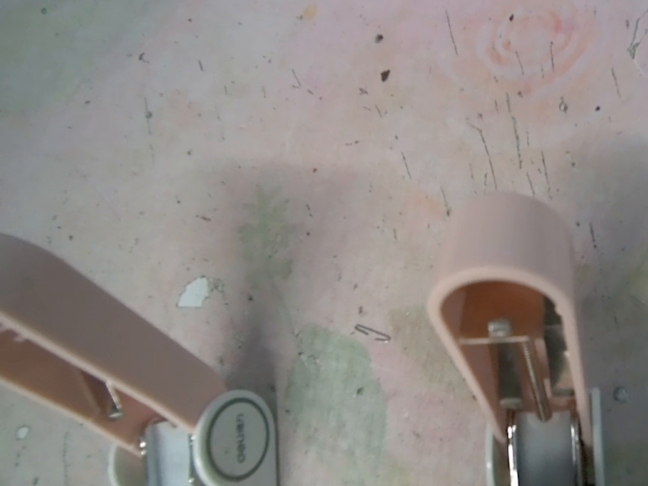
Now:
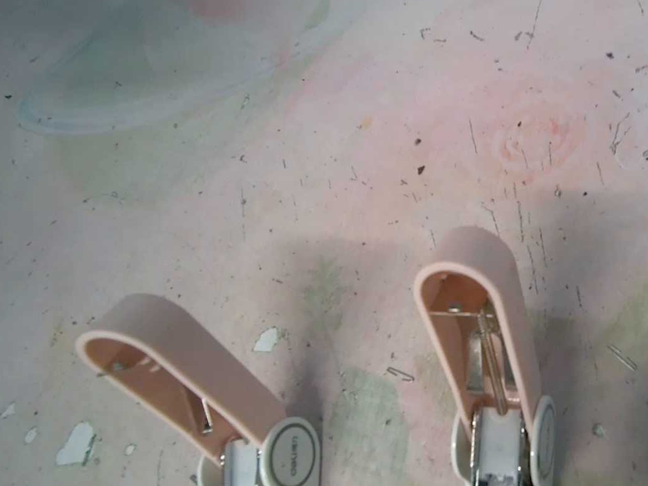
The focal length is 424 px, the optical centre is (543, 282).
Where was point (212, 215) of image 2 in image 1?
[106, 133]
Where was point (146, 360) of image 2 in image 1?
[0, 329]
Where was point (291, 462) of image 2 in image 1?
[236, 446]
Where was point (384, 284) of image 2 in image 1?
[345, 222]
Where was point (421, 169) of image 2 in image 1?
[386, 74]
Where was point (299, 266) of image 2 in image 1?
[231, 199]
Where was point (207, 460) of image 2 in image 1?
[122, 449]
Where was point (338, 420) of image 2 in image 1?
[295, 390]
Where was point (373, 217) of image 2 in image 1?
[325, 136]
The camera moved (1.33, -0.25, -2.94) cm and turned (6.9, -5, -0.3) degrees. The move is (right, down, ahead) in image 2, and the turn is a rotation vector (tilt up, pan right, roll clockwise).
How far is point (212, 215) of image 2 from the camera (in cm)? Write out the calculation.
Same point in image 1: (106, 133)
Lens distortion: small, but non-square pixels can throw off triangulation
Depth ≈ 21.4 cm
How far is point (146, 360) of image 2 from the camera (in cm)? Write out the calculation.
Same point in image 1: (0, 329)
Lens distortion: small
With the camera's turn undone = (0, 329) rotated by (-6.9, 5, 0.3) degrees = (79, 372)
Shift in x = 79 - 146 = -67 px
Pixels from centre = 79 - 543 = -464 px
Depth = (focal length · move right - pixels from centre · move ahead) / shift = (424 · 1.33 - (-464) · (-2.94)) / (-67) = (563.92 - 1364.16) / (-67) = -800.24 / (-67) = 11.9 cm
